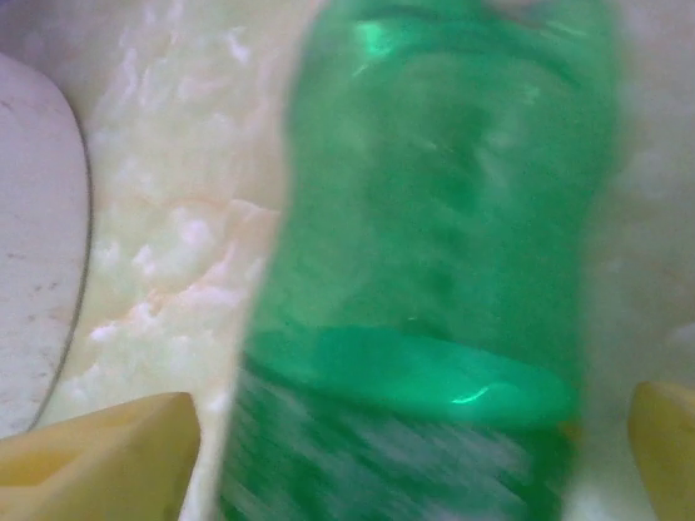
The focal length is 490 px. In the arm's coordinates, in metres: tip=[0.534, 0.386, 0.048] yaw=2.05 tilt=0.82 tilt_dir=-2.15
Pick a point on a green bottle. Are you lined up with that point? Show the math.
Green bottle: pixel (410, 392)
Spot straight below the gripper: (463, 399)
Gap right in the picture ≈ -0.013 m
Gap up in the picture ≈ 0.001 m
Picture right, in the arm's axes = (cos(yaw), sin(yaw)) = (cos(2.05), sin(2.05)) = (-0.461, 0.887)
Picture up, in the arm's axes = (-sin(yaw), cos(yaw)) = (-0.887, -0.461)
Move = gap right * picture right + gap up * picture up = -0.013 * (-0.461, 0.887) + 0.001 * (-0.887, -0.461) = (0.005, -0.012) m
Target = tip + move = (0.534, 0.386) + (0.005, -0.012) = (0.539, 0.374) m
Length of the move = sqrt(0.005^2 + (-0.012)^2) = 0.013 m
Lined up (within 0.02 m)? 0.013 < 0.02, so yes
